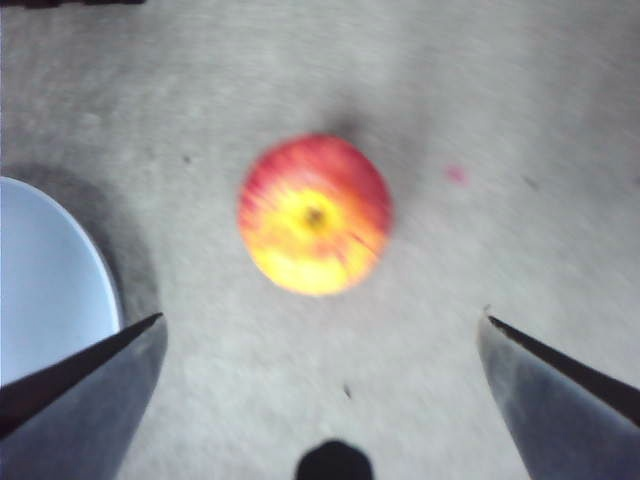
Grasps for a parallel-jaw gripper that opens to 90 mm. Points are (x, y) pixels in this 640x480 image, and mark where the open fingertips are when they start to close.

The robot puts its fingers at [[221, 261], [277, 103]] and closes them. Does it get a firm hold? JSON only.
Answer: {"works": false, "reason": "slips"}

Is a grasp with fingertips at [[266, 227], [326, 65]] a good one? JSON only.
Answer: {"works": false, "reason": "finger_hits_object"}

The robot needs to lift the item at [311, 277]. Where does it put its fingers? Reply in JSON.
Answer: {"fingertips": [[308, 303], [341, 127]]}

